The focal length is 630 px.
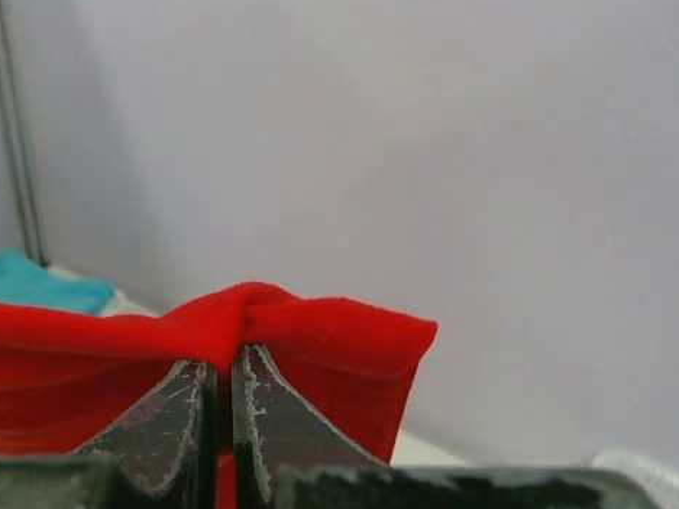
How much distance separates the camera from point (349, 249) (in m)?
0.800

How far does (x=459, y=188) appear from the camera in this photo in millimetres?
700

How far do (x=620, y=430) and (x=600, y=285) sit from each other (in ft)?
0.598

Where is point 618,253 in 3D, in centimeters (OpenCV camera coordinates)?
(26.9, -0.1, 65.9)

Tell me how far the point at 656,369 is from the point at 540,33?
362mm

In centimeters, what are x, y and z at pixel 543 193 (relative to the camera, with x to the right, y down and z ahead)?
(20.0, -6.2, 66.2)

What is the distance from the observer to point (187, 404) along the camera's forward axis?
0.305 ft

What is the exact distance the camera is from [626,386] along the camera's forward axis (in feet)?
2.356

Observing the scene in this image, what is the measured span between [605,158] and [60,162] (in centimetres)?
79.3

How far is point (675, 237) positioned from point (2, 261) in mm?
873

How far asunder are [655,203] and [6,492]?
66.8cm

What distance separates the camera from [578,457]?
78.5 cm

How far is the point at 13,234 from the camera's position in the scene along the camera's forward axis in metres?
1.058

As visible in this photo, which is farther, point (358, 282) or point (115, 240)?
point (115, 240)

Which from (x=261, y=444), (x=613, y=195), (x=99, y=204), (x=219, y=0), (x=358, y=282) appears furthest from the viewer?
(x=99, y=204)

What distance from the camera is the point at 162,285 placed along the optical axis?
0.996 metres

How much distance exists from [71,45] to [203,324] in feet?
2.845

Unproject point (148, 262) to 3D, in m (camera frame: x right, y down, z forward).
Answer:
(-0.312, 0.013, 0.985)

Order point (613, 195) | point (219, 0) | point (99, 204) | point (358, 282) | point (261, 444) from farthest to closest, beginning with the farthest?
point (99, 204)
point (358, 282)
point (219, 0)
point (613, 195)
point (261, 444)

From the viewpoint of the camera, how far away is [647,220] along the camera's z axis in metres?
0.632

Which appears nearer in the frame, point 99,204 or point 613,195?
point 613,195

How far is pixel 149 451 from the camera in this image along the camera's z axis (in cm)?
7.5

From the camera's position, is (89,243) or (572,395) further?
(89,243)
